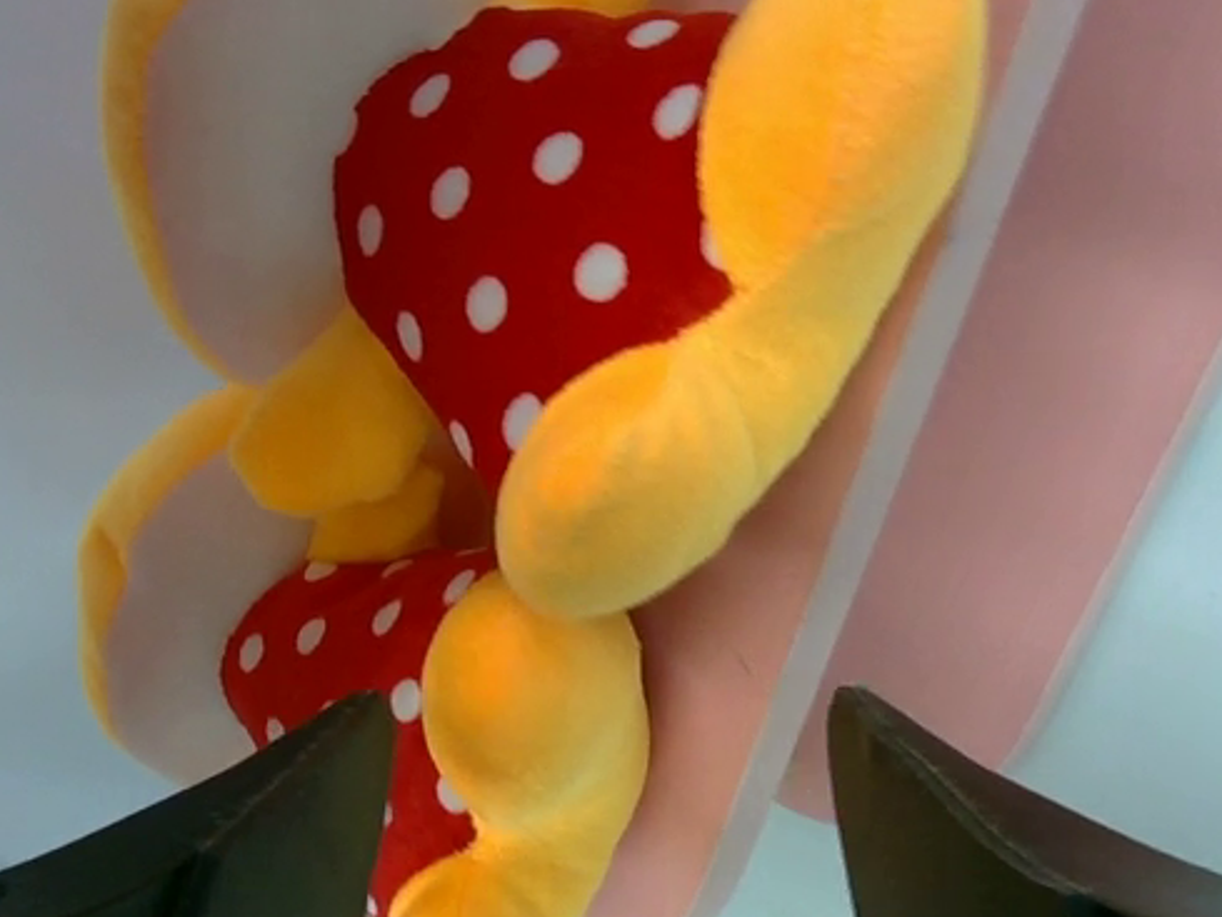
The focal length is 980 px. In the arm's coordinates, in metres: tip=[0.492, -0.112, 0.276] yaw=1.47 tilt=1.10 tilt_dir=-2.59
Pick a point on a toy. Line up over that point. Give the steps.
Toy: pixel (583, 346)
Spot straight below the gripper: (1216, 610)
Offset right in the image ≈ 0.003 m
Offset up in the image ≈ 0.055 m
Image right, in the arm's axes = (cos(yaw), sin(yaw)) = (cos(1.47), sin(1.47)) = (0.101, 0.995)
Image up, in the arm's axes = (-sin(yaw), cos(yaw)) = (-0.995, 0.101)
Move = offset right × image right + offset up × image up = 0.003 × (0.101, 0.995) + 0.055 × (-0.995, 0.101) = (-0.054, 0.009) m
New position = tip + move = (0.492, -0.112) + (-0.054, 0.009) = (0.438, -0.103) m
Length of the move = √((-0.054)² + 0.009²) = 0.055 m
Lined up already (within 0.02 m)? 0.055 ≥ 0.02, so no
